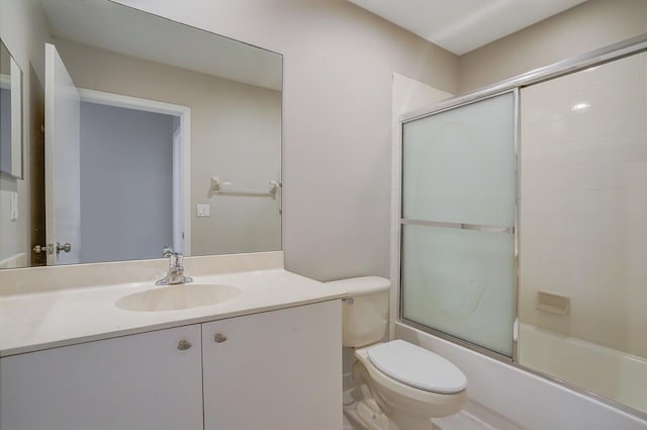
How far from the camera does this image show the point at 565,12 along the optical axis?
1.95 meters

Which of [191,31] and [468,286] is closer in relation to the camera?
[191,31]

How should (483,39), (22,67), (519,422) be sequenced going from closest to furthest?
(22,67) < (519,422) < (483,39)

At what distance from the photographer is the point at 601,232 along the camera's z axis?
184cm

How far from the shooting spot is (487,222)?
1655 millimetres

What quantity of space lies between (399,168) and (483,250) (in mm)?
739

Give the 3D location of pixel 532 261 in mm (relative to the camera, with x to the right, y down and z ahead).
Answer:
(1406, 313, 2131)

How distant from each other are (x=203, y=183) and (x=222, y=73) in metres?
0.53

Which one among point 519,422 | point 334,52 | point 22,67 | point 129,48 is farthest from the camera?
point 334,52

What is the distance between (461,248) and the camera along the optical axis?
71.3 inches

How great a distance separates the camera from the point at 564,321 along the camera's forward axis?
197cm

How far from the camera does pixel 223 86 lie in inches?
59.3

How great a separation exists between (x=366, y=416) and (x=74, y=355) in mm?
1346

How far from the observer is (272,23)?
158cm

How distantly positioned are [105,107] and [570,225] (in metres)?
2.54

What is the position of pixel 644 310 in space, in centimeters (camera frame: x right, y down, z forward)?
(170, 50, 168)

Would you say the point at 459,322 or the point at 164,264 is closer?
the point at 164,264

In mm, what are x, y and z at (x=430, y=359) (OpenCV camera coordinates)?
(490, 664, 1453)

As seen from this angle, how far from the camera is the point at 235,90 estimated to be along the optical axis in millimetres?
1538

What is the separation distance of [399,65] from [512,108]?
86 centimetres

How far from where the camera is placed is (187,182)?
1.42 meters

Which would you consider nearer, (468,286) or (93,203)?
(93,203)

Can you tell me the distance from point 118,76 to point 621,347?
2808 millimetres
